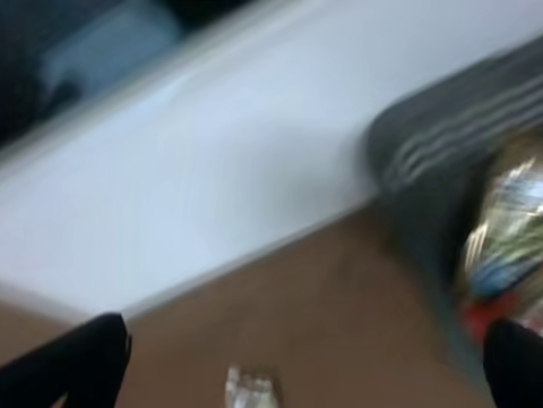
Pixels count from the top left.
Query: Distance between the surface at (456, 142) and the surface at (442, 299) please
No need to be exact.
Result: 19 cm
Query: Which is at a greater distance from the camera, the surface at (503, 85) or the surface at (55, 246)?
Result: the surface at (55, 246)
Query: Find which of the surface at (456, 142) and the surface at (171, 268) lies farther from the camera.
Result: the surface at (171, 268)
